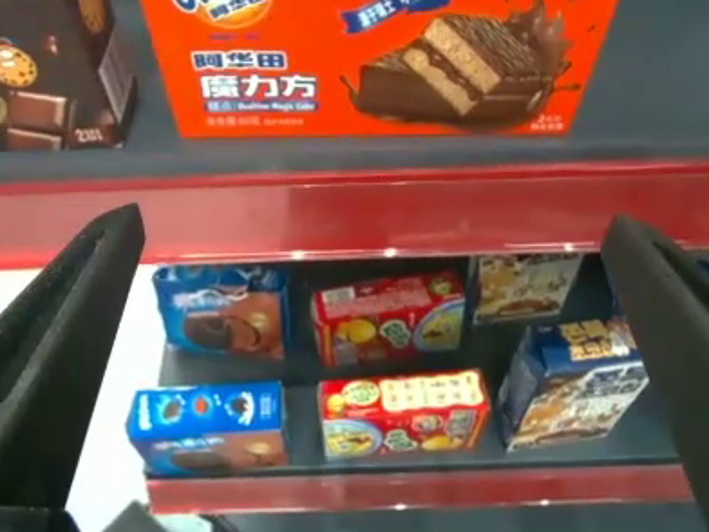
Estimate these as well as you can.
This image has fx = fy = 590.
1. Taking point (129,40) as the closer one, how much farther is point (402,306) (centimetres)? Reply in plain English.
30.4 cm.
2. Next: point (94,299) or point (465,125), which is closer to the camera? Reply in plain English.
Point (94,299) is the nearer one.
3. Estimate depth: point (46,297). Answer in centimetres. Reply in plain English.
Roughly 9.4 cm.
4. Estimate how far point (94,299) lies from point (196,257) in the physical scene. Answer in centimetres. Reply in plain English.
roughly 16.9 cm
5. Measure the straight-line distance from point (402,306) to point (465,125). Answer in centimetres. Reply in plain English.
Best guess: 35.0 cm.
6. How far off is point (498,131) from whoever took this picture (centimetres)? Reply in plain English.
Looks like 26.0 cm.
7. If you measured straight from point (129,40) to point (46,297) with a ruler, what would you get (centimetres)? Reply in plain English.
Roughly 23.5 cm in a straight line.
